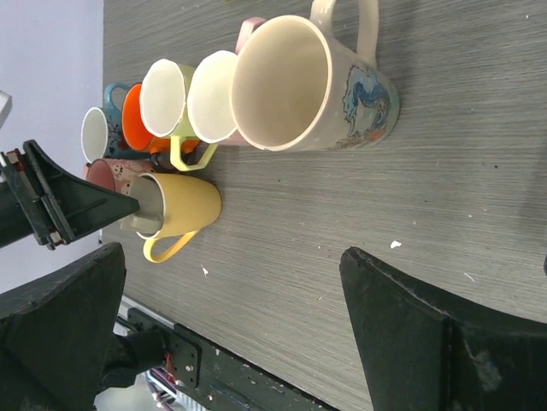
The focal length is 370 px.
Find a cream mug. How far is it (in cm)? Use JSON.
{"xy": [340, 111], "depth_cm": 25.3}
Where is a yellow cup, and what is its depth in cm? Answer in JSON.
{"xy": [191, 197], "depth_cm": 45.8}
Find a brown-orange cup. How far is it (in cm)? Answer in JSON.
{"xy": [144, 141], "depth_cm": 48.8}
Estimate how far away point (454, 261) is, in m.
0.313
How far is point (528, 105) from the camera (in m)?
0.272
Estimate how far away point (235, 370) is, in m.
0.505
